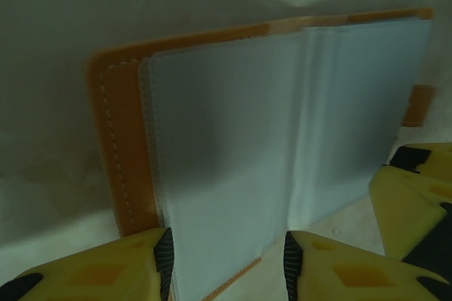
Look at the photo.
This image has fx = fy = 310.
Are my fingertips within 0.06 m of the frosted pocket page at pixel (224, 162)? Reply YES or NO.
YES
